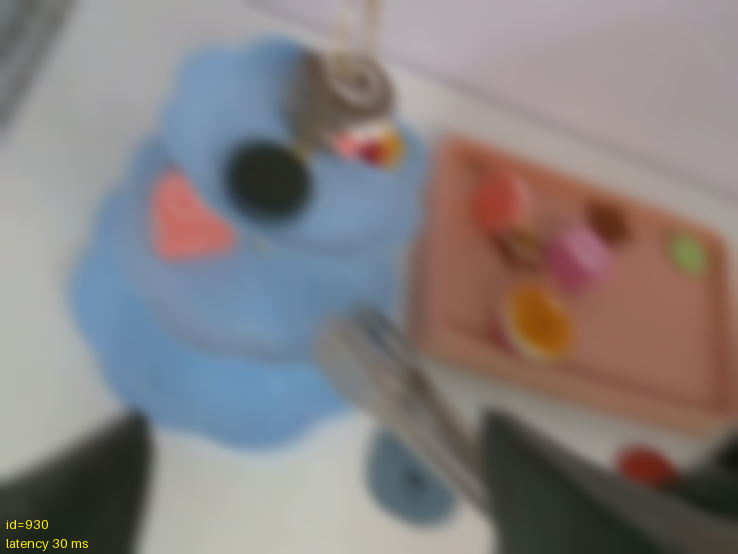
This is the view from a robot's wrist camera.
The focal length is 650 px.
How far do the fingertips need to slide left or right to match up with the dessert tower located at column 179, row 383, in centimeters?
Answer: Taken left-right from the claw, the dessert tower located at column 179, row 383 is located 11 cm left.
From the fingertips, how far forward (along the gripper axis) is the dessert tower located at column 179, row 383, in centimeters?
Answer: Only counting the approach direction, the dessert tower located at column 179, row 383 is forward of the fingertip plane by 21 cm.
